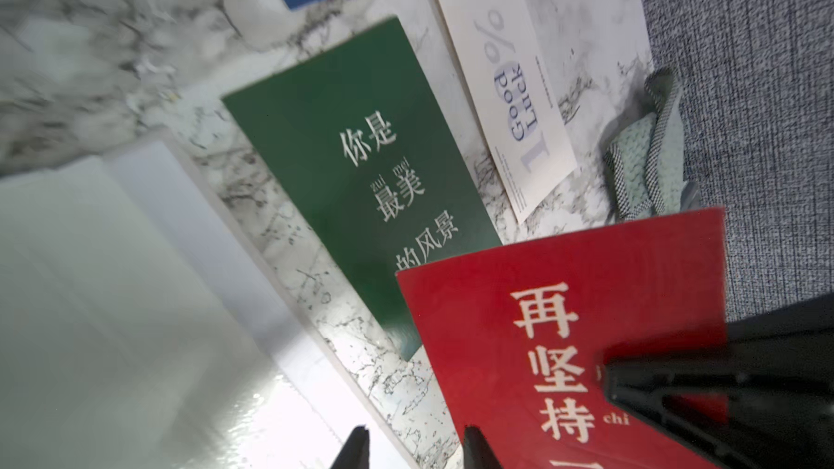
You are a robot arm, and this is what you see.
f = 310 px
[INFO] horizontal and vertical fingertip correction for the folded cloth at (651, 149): 236 millimeters right and 45 millimeters up
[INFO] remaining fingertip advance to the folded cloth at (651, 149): 260 millimeters
